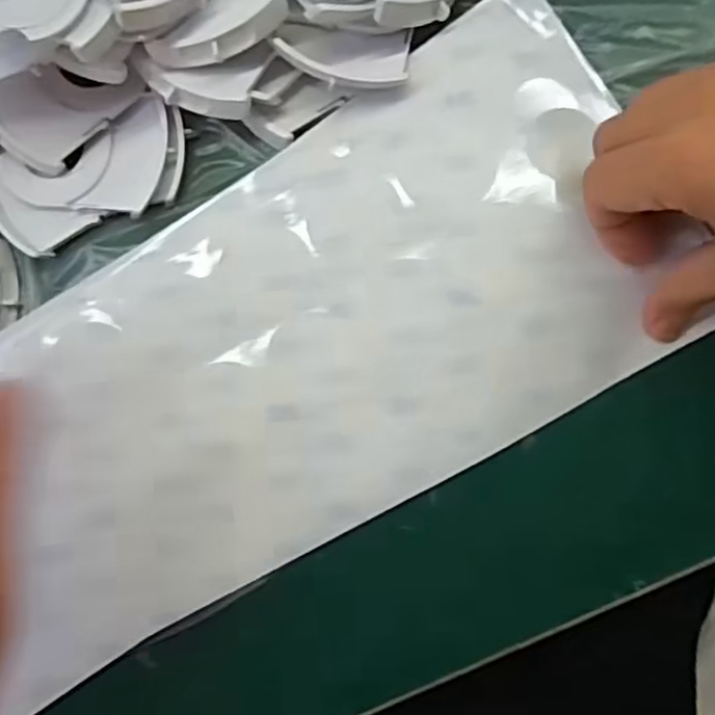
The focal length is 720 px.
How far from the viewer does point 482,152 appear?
0.296 m

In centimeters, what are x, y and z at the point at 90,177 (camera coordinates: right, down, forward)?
(-12.0, -8.1, 31.4)

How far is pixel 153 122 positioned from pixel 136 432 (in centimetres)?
13.6

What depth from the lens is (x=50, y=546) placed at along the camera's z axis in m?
0.304

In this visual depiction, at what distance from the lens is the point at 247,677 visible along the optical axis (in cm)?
37.5

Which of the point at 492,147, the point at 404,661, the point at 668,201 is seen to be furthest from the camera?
the point at 404,661

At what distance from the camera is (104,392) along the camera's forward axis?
30.0 centimetres

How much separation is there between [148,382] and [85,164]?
104mm

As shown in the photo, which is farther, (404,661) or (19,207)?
(404,661)

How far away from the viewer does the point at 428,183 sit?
0.298 metres

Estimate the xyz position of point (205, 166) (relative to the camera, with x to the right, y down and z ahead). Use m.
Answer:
(-0.070, -0.085, 0.318)

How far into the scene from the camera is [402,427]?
0.300 meters

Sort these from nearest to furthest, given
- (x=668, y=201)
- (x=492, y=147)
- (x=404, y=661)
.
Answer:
1. (x=668, y=201)
2. (x=492, y=147)
3. (x=404, y=661)

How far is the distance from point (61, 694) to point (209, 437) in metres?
0.127

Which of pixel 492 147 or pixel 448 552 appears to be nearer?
pixel 492 147

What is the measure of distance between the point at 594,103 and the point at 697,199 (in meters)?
0.089

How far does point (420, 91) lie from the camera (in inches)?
11.86

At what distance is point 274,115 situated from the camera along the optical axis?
0.310m

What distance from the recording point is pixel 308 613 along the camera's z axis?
1.301 feet

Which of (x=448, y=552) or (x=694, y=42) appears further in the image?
(x=448, y=552)

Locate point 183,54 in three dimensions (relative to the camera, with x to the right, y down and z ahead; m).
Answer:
(-0.070, -0.120, 0.280)

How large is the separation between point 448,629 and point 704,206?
0.274 metres

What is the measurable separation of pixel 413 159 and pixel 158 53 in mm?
111
